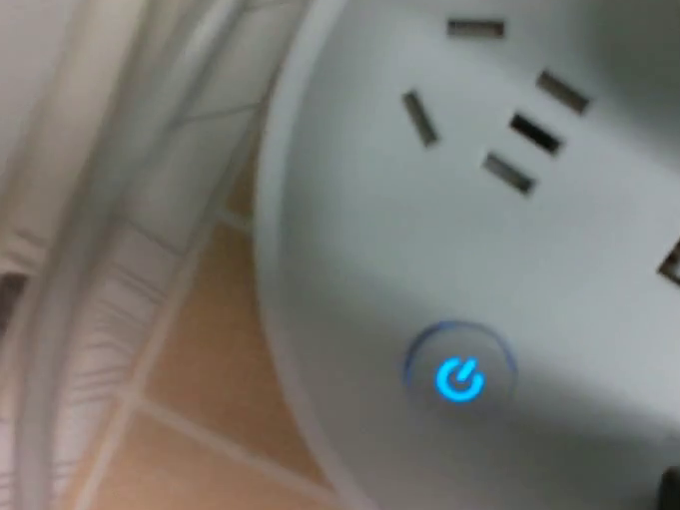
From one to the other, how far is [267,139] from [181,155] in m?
0.030

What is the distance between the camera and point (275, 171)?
134 mm

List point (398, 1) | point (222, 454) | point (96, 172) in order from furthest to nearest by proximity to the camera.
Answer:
point (222, 454) → point (96, 172) → point (398, 1)

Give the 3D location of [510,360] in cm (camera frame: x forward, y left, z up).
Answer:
(13.0, -2.5, -1.5)

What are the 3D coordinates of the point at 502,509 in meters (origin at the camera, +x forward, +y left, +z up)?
(0.135, -0.025, -0.039)

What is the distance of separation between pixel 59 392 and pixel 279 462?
0.042m

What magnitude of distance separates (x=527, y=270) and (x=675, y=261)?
20 millimetres

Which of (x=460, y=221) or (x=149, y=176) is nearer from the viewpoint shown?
(x=460, y=221)

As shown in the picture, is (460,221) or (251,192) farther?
(251,192)

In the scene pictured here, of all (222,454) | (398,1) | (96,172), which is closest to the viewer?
(398,1)

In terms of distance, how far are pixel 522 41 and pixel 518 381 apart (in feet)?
0.157

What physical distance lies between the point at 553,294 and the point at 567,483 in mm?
29

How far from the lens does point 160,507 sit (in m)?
0.175

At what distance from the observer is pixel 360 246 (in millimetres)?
131

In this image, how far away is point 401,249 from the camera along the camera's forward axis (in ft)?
0.426

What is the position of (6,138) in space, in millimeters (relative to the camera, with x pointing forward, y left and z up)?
(133, 47, 16)

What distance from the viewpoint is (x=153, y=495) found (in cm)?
17.4

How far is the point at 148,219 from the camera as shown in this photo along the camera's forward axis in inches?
6.41

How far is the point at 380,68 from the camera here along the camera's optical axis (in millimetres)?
126

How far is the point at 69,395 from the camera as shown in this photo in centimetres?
17.2

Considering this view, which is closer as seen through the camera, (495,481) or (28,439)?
(495,481)

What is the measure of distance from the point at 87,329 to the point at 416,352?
68 millimetres

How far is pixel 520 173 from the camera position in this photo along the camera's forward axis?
4.93 inches
